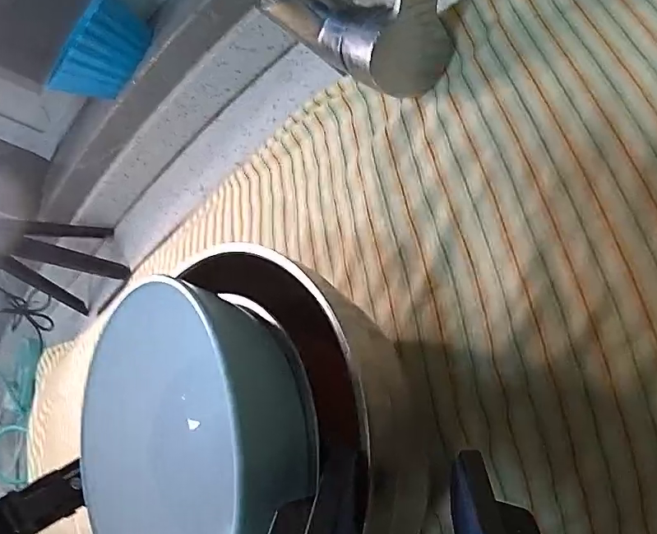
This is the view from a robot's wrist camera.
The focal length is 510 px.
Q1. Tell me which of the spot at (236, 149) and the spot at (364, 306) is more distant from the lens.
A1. The spot at (236, 149)

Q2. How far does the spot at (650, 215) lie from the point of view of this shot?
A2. 14 centimetres

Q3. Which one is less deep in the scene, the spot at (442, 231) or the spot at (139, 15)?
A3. The spot at (442, 231)

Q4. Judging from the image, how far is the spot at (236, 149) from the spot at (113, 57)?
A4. 16 centimetres

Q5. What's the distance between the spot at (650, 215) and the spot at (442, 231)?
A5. 8 centimetres

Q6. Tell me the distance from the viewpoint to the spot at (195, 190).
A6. 44 centimetres

